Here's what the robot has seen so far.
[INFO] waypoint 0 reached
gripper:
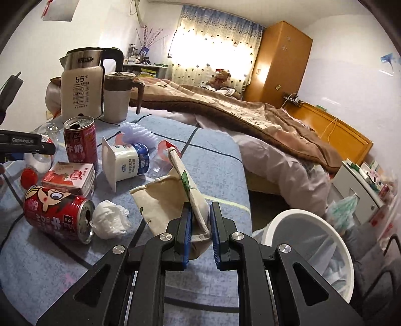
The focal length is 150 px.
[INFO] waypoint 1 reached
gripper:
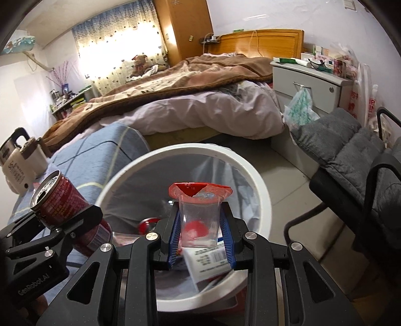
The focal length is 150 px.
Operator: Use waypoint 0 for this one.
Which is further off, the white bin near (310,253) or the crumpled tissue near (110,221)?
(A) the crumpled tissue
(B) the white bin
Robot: B
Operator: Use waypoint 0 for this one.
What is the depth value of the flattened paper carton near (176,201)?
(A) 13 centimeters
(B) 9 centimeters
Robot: A
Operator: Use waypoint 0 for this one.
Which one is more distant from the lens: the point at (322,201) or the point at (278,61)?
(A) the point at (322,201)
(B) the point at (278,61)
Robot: B
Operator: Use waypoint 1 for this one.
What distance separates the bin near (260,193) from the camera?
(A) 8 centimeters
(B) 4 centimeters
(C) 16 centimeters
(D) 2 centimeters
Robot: C
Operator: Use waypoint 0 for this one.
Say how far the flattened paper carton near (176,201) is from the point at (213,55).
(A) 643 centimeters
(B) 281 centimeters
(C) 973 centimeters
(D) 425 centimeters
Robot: B
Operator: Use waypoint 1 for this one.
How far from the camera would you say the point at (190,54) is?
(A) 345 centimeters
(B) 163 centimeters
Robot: B
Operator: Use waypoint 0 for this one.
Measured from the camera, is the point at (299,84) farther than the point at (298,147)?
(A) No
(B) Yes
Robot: B
